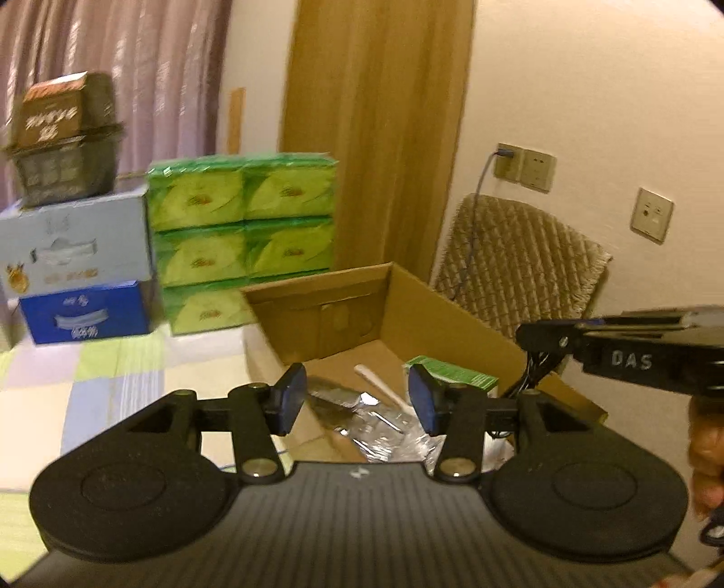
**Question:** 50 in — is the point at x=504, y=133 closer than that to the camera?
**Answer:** yes

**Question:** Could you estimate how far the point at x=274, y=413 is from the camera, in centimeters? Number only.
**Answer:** 9.6

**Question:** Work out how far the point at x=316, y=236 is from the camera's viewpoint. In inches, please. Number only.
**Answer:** 19.1

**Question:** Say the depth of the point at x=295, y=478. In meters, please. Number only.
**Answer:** 0.058

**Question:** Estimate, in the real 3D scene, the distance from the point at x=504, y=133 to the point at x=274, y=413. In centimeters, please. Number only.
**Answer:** 84.9

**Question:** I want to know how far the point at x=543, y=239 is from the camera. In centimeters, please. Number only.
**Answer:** 64.0

